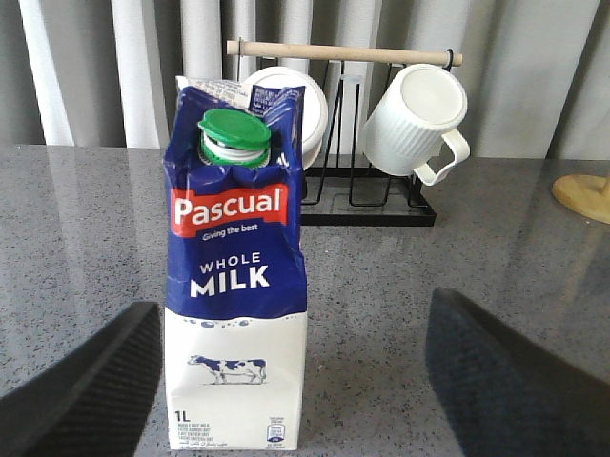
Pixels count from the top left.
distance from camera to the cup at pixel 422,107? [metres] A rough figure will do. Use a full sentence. The depth of the cup at pixel 422,107 is 0.43 metres.
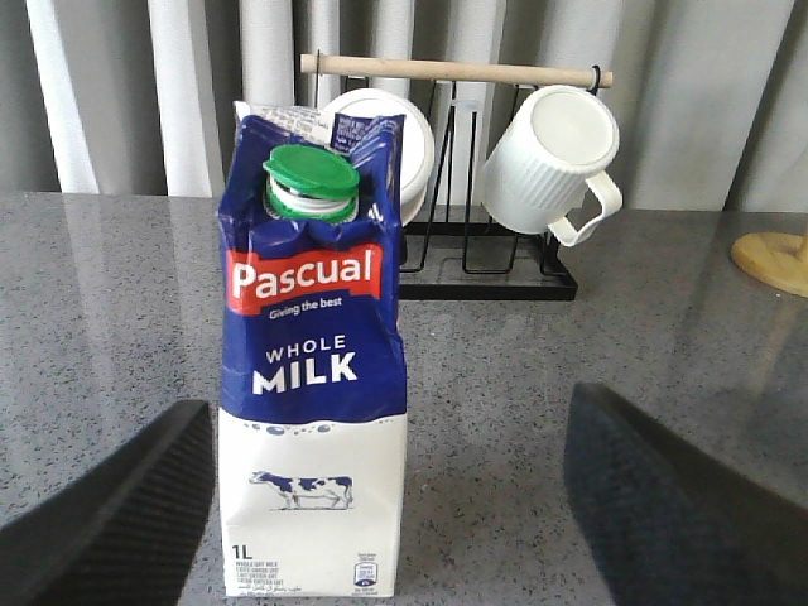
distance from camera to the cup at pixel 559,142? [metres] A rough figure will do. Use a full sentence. The depth of the cup at pixel 559,142 is 0.43 metres.
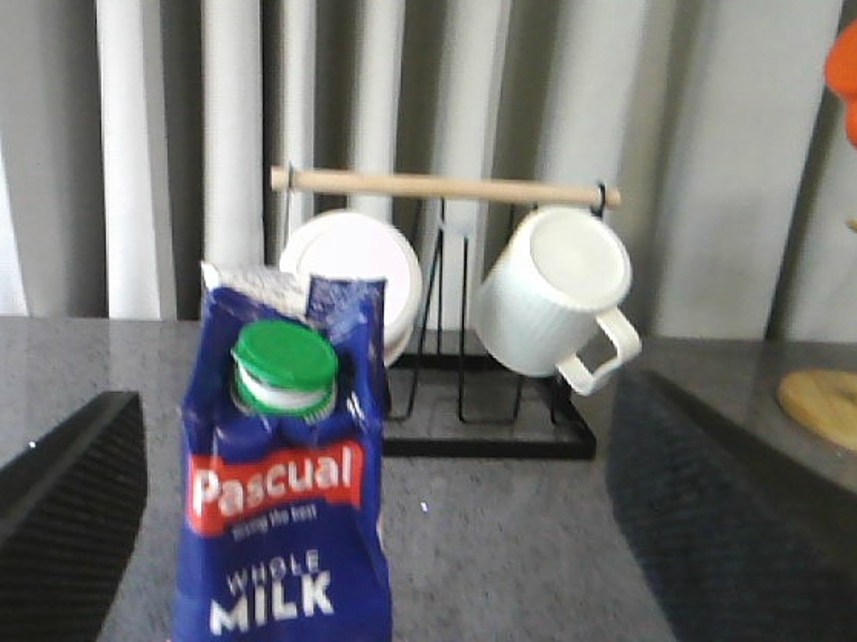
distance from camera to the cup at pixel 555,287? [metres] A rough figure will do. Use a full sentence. The depth of the cup at pixel 555,287 is 0.46 metres.
